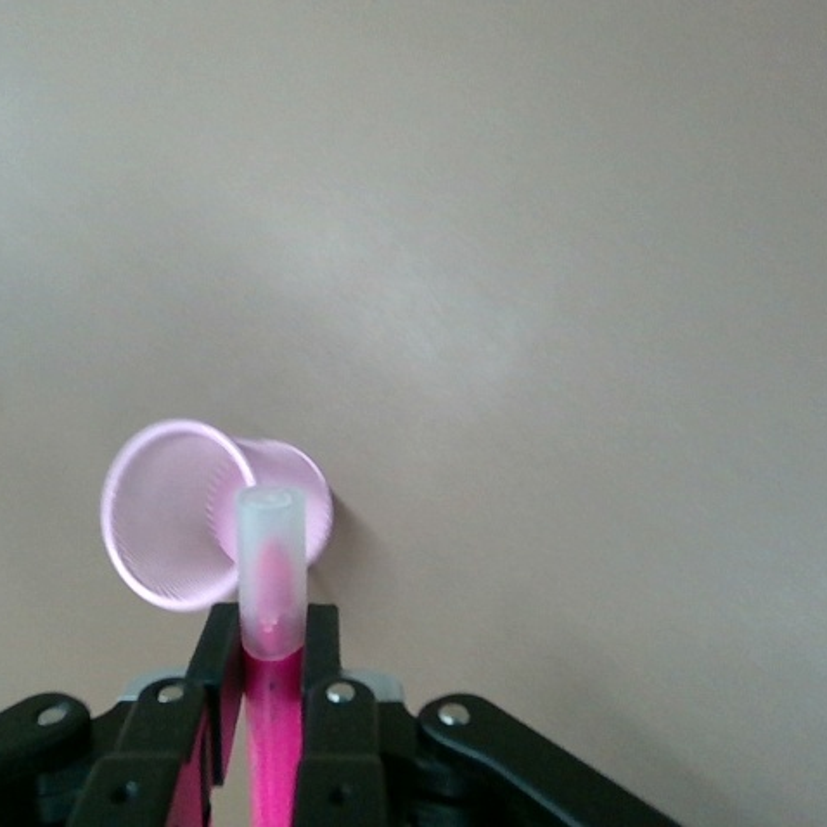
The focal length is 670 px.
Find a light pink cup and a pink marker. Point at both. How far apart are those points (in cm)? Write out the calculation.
Light pink cup: pixel (179, 473), depth ≈ 37.8 cm
Pink marker: pixel (270, 511), depth ≈ 14.3 cm
Offset in the image plane ≈ 6.8 cm
Depth offset = 37.8 - 14.3 = 23.5 cm
Distance = √(offset in the image plane² + depth offset²) = √(6.8² + 23.5²) = 24.5 cm
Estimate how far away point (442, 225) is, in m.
0.38
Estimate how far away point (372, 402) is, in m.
0.39
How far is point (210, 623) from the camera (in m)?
0.15
